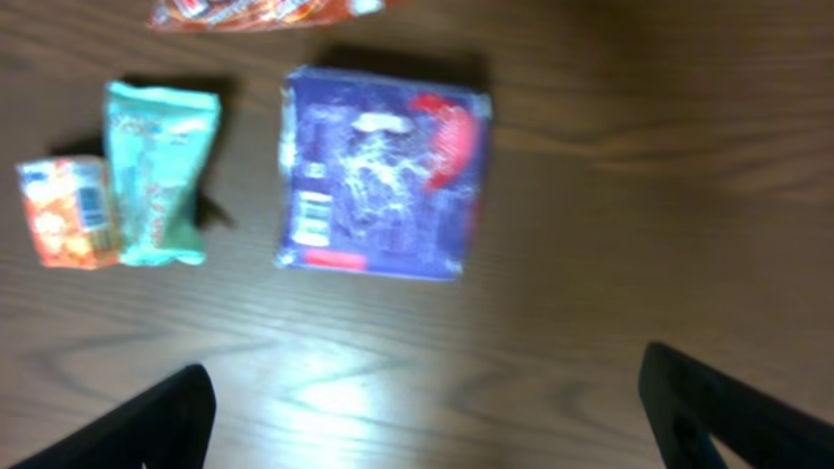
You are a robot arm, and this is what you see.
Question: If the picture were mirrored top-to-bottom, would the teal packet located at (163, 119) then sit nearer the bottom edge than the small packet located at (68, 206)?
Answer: yes

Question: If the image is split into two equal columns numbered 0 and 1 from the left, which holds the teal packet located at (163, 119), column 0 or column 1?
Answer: column 0

